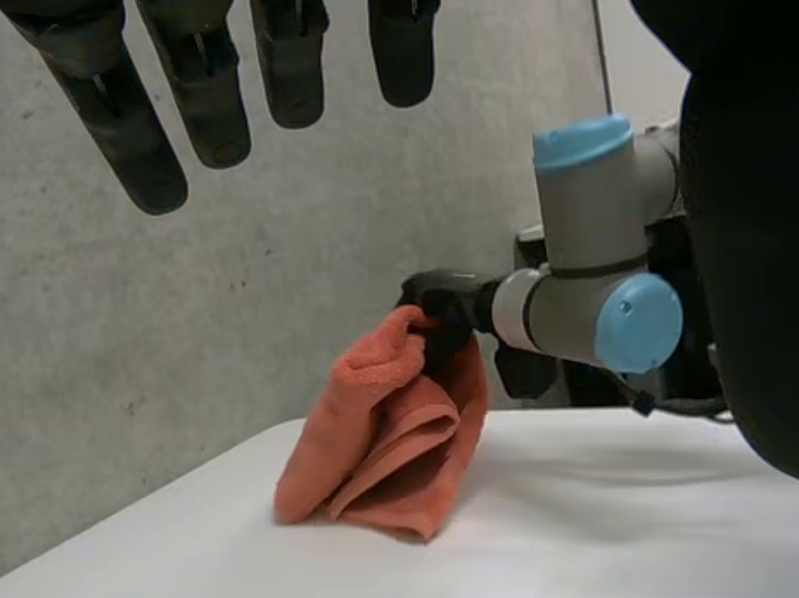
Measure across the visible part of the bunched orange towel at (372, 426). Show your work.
Real span ≈ 14.4 cm
Edges: (318, 400), (466, 472)
Span in pixels = √((466 - 318)² + (472 - 400)²) = 165 px
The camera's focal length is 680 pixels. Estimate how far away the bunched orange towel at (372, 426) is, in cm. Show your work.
Distance = focal length · real span / span in pixels = 680 · 14.4 / 165 = 59.3 cm
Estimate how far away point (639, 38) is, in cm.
256.8
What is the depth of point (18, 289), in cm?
70.1
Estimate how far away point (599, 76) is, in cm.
261.2
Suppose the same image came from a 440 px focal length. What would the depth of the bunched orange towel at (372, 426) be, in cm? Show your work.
Distance = focal length · real span / span in pixels = 440 · 14.4 / 165 = 38.4 cm
